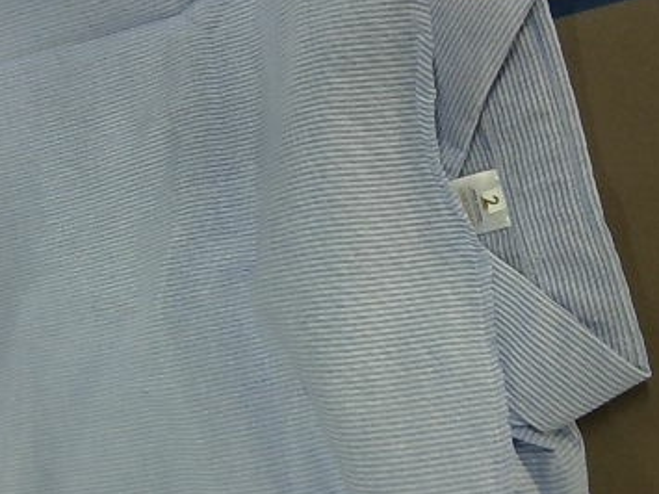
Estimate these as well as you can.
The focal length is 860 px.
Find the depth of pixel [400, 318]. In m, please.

0.297 metres.

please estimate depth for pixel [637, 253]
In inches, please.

About 14.0 inches from the camera.

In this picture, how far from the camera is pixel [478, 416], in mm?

Around 294 millimetres.

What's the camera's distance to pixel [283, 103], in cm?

The camera is 31.8 centimetres from pixel [283, 103].

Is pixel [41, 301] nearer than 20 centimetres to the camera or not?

no

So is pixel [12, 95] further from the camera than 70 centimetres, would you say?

no

